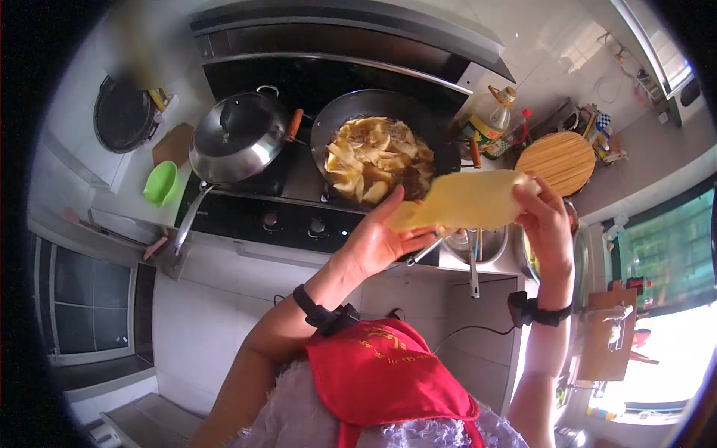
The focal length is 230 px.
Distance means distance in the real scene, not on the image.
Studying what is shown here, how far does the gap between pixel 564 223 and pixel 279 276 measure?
1.416m

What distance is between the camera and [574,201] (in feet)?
2.642

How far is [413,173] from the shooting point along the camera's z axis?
2.116 feet

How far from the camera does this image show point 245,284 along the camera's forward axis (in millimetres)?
1252

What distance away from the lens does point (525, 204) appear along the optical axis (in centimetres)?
24.9

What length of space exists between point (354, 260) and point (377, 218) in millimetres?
68

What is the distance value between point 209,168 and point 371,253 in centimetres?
49.5

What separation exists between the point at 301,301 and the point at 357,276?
9.1 cm

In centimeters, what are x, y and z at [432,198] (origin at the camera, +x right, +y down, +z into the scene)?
(7.9, -5.2, 33.0)

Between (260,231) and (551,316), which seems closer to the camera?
(551,316)

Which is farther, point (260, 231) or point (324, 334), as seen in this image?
point (260, 231)

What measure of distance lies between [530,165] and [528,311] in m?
0.677

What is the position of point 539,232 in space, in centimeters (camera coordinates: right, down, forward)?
(21.1, -0.2, 24.9)

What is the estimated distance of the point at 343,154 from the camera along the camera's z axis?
2.009 feet

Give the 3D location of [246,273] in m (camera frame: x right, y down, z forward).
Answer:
(-0.803, 0.237, 1.232)

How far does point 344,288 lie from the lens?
0.323 metres

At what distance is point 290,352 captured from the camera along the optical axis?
0.858 feet

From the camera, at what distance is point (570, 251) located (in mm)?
222

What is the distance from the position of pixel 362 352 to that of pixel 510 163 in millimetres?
981

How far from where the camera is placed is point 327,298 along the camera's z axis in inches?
12.41
